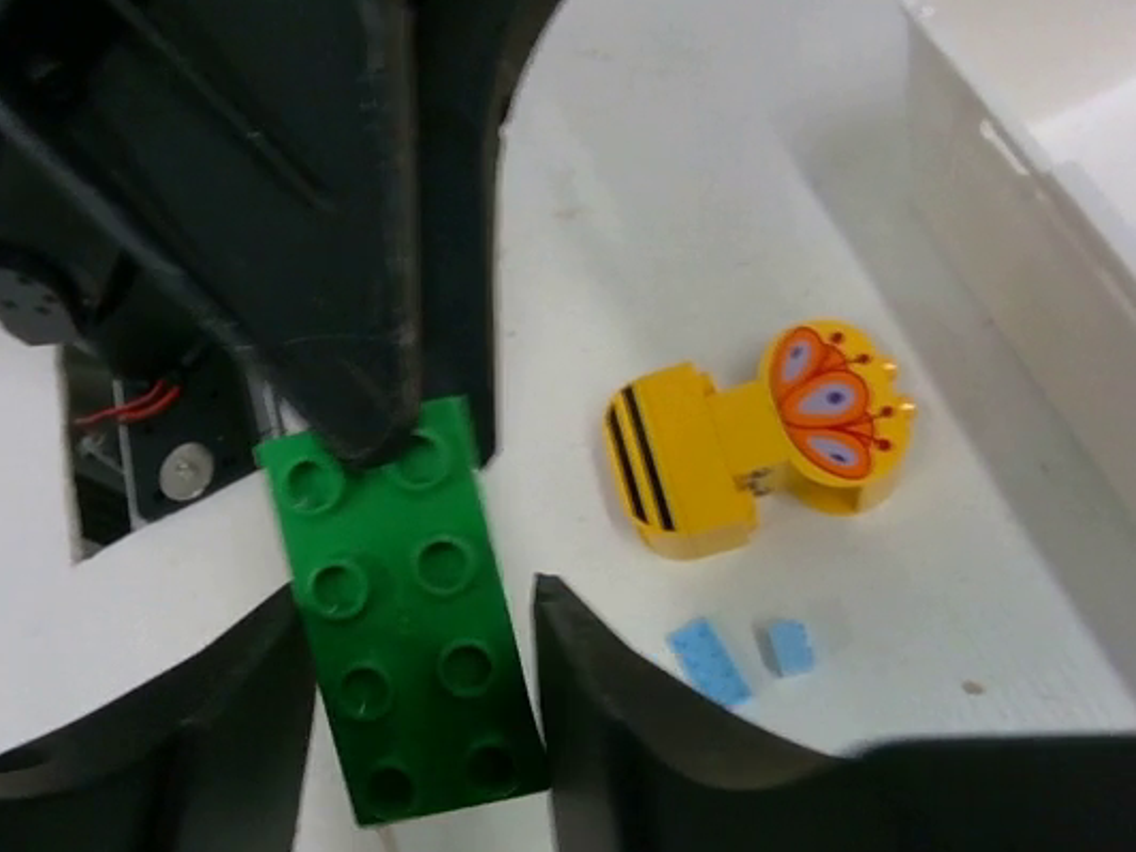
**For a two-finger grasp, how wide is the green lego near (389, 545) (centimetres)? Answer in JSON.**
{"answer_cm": 3.0}

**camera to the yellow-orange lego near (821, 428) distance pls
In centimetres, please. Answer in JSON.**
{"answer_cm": 27.7}

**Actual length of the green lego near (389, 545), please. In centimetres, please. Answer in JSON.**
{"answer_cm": 5.3}

